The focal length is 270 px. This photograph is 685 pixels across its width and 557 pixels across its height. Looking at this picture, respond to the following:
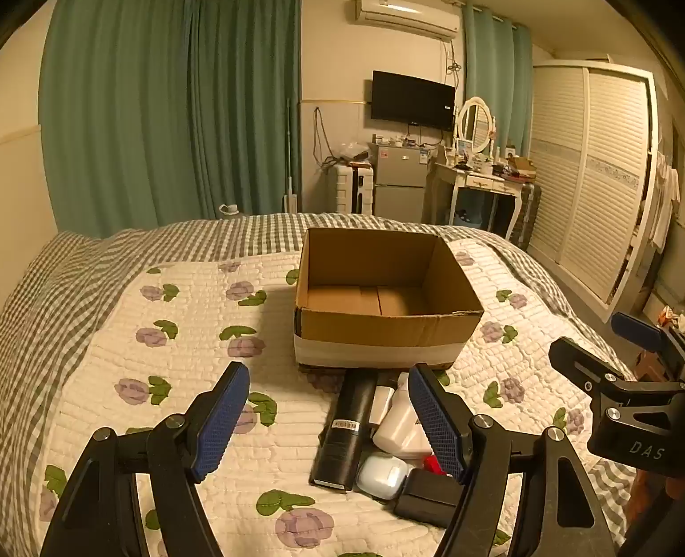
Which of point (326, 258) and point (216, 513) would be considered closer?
point (216, 513)

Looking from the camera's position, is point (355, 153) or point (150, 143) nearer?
point (150, 143)

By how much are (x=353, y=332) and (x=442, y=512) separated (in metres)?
0.206

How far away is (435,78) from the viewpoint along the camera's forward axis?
1.798 meters

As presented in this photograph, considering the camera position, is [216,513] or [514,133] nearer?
[216,513]

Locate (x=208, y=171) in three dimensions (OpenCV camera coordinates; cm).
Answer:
(-113.2, -94.1, 202.0)

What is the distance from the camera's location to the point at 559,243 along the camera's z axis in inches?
74.09

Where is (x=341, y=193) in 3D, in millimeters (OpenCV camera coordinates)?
(-5, -595, 1862)

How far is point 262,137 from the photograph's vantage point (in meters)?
1.995

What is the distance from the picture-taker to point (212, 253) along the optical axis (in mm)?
514

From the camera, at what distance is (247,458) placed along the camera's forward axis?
214 millimetres

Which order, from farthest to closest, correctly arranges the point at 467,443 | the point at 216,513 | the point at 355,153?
the point at 355,153 > the point at 216,513 > the point at 467,443

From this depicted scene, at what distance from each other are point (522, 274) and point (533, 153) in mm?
2509

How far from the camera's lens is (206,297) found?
416 mm

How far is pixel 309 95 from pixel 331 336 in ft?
7.248

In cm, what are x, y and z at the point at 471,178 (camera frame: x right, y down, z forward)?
(99.7, -77.7, 184.9)

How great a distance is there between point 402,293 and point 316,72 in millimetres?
2138

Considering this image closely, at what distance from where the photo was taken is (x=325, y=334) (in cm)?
28.2

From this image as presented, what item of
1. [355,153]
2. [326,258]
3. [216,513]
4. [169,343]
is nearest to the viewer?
[216,513]

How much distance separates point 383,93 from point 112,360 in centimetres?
231.6

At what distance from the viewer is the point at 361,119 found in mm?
1964

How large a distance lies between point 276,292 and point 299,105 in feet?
6.660

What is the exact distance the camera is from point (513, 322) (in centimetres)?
40.8
